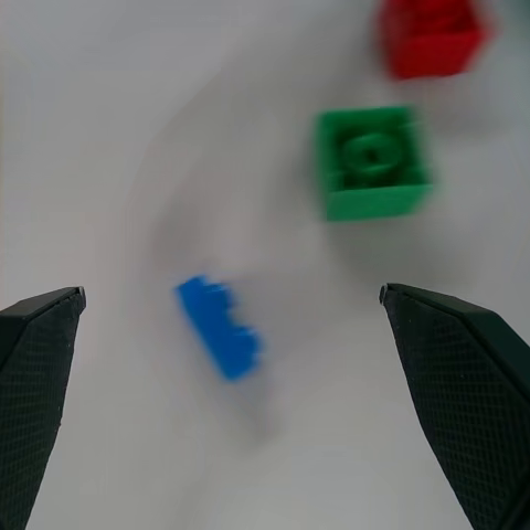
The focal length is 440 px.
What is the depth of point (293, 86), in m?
0.209
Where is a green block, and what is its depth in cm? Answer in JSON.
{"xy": [372, 163], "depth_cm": 17.6}
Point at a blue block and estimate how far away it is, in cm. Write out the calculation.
Position in the image: (219, 328)
Edges: (193, 277), (249, 372)
Span in the image = √((249 - 193)² + (372 - 277)²) = 110 px
True span ≈ 4.1 cm
Distance = focal length × true span / span in the image = 440 × 4.1 / 110 = 16.4 cm
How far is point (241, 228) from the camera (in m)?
0.188
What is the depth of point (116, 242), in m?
0.193
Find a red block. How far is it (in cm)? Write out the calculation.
Position in the image: (428, 36)
Edges: (381, 39), (481, 39)
Span in the image = 481 - 381 = 100 px
True span ≈ 4.4 cm
Distance = focal length × true span / span in the image = 440 × 4.4 / 100 = 19.4 cm
